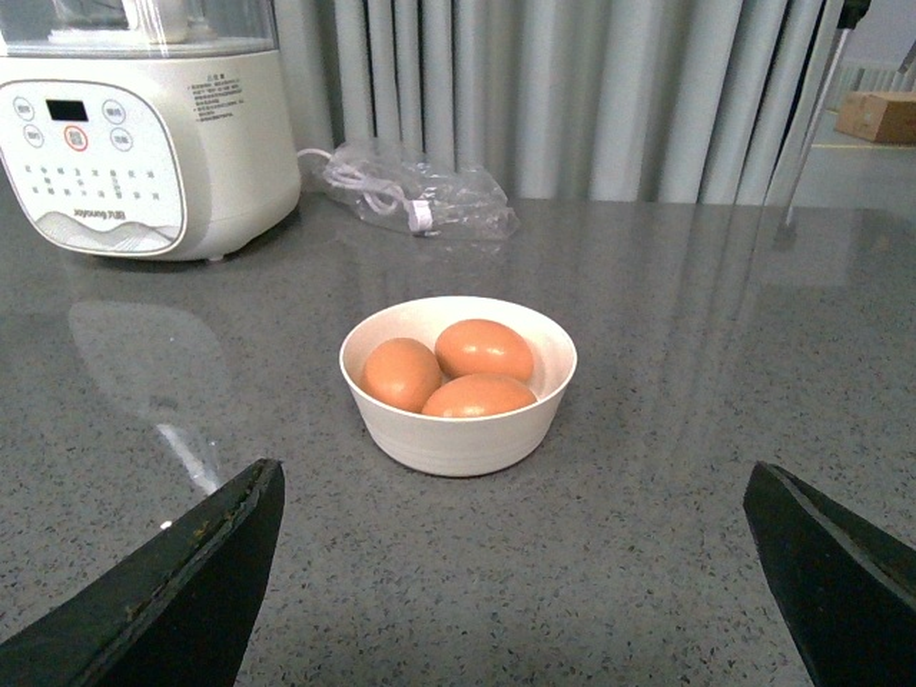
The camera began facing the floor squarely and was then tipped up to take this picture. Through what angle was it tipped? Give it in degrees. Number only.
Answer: 60
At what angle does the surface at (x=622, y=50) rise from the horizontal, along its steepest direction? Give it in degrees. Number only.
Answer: 85
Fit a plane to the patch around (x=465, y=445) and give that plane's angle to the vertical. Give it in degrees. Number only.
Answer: 17
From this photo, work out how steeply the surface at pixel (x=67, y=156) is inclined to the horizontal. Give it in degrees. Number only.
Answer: 88
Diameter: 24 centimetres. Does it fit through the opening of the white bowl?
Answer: no
